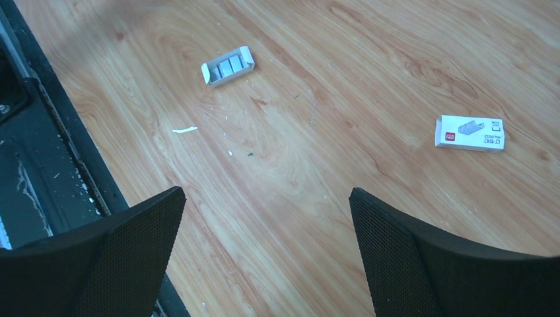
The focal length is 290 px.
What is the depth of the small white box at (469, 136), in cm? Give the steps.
Actual size ≈ 3.2 cm
Edges: (469, 149), (471, 117)
Size in the image = √((471 − 469)² + (149 − 117)²) = 32 px
Distance = focal length × actual size / size in the image = 290 × 3.2 / 32 = 29.0 cm
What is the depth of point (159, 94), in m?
0.384
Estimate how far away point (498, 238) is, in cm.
25.6
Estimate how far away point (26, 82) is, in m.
0.445
